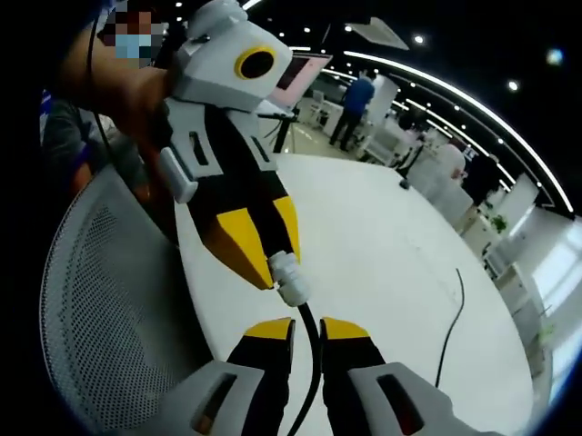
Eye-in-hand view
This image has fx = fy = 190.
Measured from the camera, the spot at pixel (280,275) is 104 mm away.
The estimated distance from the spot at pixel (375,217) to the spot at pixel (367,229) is 84 mm.
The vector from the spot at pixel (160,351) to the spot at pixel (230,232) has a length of 201 mm.
